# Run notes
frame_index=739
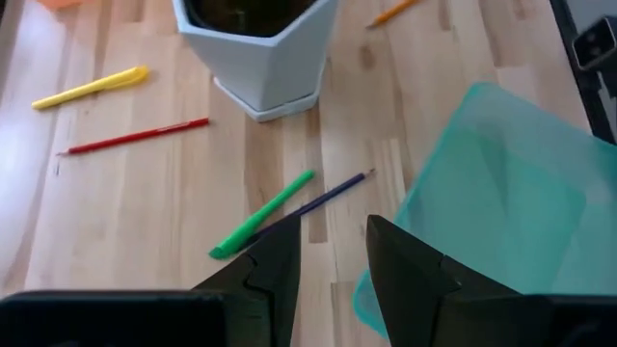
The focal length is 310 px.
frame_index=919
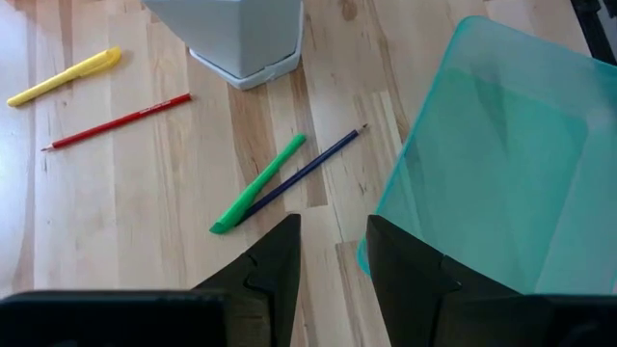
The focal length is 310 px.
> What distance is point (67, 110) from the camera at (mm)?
It's 351 mm away.
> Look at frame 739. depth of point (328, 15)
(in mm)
Point (328, 15) sits about 254 mm away.
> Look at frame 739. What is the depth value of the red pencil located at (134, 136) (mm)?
It's roughly 355 mm from the lens.
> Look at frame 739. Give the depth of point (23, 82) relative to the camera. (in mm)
Maybe 378 mm.
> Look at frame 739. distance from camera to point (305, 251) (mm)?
Roughly 322 mm.
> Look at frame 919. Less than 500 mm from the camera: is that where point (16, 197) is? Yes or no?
Yes.
